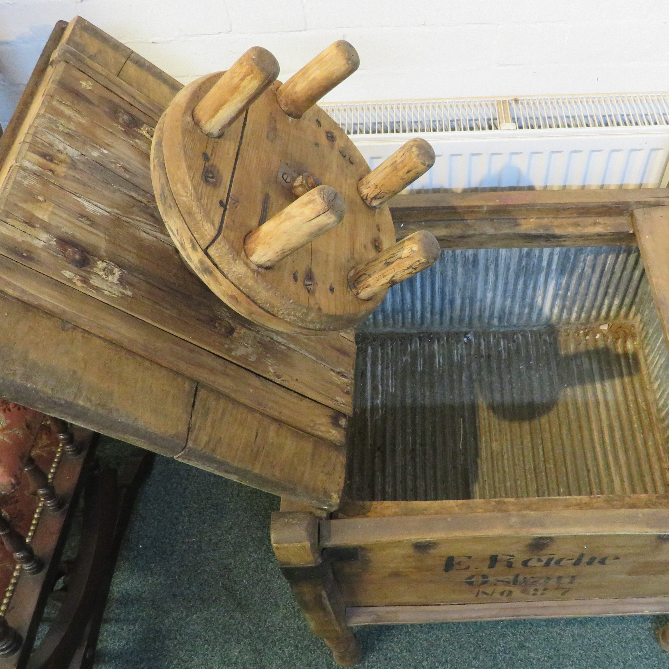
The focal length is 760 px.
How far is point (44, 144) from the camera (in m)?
0.969
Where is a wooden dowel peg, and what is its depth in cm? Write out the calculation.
Location: (294, 226)
Opposite edges: (248, 257), (339, 197)
Size in pixels = sqrt((339 - 248)**2 + (257 - 197)**2) = 109 px
Real size ~ 12.5 cm
Distance from the camera = focal length * real size / size in pixels = 760 * 12.5 / 109 = 87.2 cm
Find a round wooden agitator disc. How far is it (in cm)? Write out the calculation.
Location: (254, 197)
Opposite edges: (174, 98), (360, 319)
Size in pixels = sqrt((360 - 174)**2 + (319 - 98)**2) = 289 px
Real size ~ 36.5 cm
Distance from the camera = focal length * real size / size in pixels = 760 * 36.5 / 289 = 96.0 cm
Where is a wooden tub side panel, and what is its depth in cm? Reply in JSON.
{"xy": [537, 553], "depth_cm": 117.8}
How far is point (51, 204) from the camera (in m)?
0.939
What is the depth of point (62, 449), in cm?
144.2
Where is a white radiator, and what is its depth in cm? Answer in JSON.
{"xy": [598, 137], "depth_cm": 141.2}
